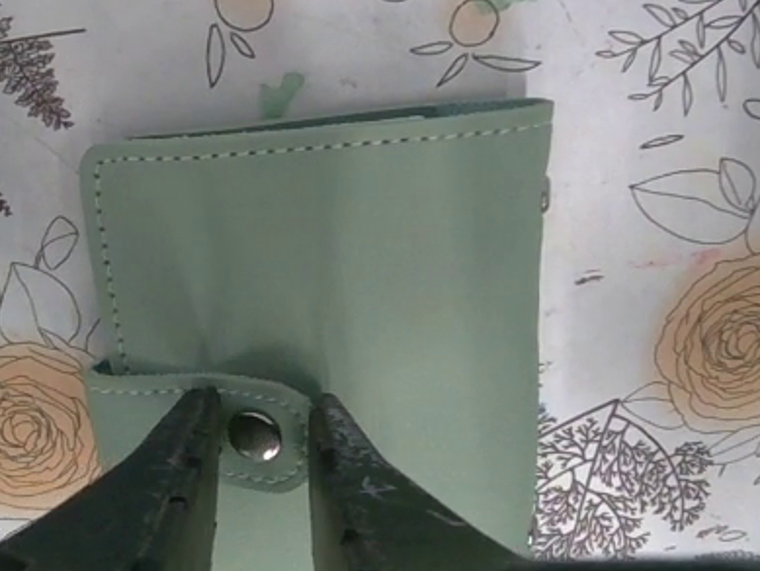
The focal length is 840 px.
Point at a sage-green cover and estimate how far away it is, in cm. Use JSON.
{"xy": [319, 245], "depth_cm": 14.1}
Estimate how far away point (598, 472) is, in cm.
18.0
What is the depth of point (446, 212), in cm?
14.1
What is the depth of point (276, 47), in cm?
14.2
